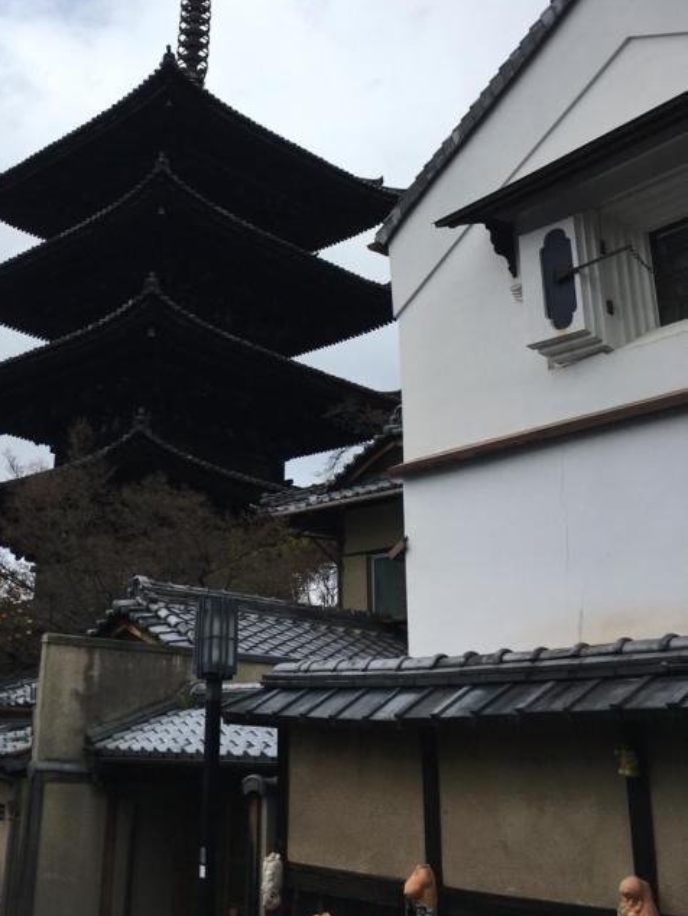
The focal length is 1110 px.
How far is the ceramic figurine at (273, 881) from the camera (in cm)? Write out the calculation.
Endpoints: (274, 851), (270, 912)
Real size ≈ 39.1 cm
Size in the image = sqrt((274 - 270)^2 + (912 - 851)^2) = 61 px
Distance = focal length * real size / size in the image = 1110 * 39.1 / 61 = 711.5 cm
